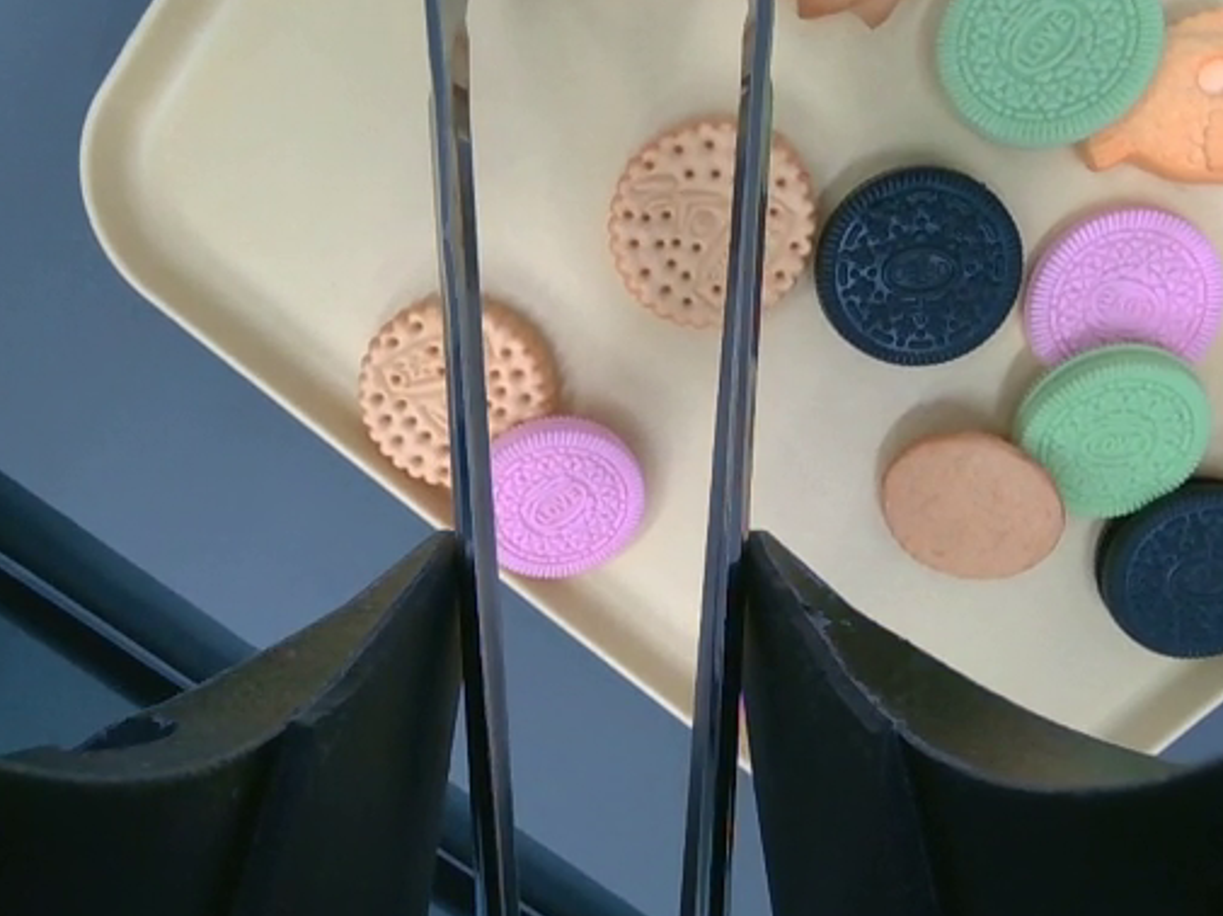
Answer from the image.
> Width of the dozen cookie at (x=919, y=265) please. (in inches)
1.8 inches
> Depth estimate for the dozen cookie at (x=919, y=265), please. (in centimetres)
21.4 centimetres
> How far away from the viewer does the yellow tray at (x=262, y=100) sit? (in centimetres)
22.7 centimetres
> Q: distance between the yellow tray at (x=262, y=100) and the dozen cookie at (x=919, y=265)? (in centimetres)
16.0 centimetres
